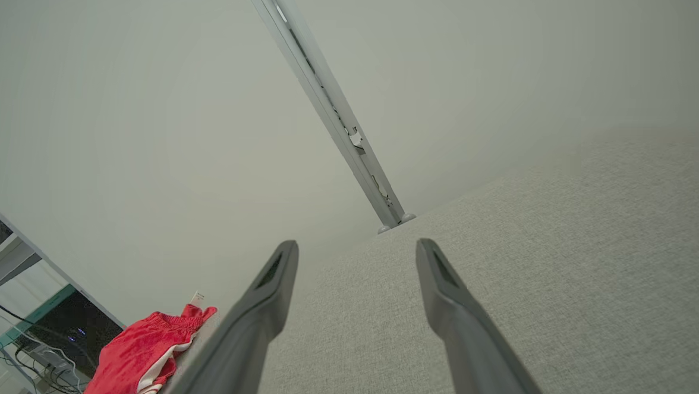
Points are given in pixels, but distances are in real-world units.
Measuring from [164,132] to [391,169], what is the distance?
556 mm

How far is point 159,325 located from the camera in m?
0.505

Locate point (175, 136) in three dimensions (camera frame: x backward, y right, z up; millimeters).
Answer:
(-723, -420, 145)

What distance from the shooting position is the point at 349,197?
2.487ft

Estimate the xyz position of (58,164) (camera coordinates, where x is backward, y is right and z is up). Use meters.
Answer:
(-0.764, -0.768, 0.087)

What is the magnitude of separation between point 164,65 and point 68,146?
0.357m

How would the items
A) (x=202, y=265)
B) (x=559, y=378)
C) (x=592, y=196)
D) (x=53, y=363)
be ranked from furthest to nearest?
(x=53, y=363) > (x=202, y=265) > (x=592, y=196) > (x=559, y=378)

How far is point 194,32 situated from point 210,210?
41.3 centimetres

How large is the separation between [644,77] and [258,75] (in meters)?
0.821

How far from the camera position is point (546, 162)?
41.7 centimetres

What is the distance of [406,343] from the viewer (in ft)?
0.820

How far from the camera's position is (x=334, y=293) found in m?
0.380

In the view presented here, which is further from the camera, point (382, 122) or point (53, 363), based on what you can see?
point (53, 363)

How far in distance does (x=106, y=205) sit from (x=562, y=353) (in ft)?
3.370

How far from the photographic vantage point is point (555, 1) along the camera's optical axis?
1.882 feet

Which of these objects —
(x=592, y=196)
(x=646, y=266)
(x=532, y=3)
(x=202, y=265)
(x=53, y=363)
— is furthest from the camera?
(x=53, y=363)

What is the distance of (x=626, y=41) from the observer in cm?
58.4

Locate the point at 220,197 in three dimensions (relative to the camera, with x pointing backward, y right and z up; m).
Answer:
(-0.777, -0.339, -0.003)

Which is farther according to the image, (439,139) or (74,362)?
(74,362)

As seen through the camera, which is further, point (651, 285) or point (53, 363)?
point (53, 363)

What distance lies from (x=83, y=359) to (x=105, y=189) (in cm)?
134.7

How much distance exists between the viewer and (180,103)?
694 mm

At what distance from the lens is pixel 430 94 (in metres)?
0.659
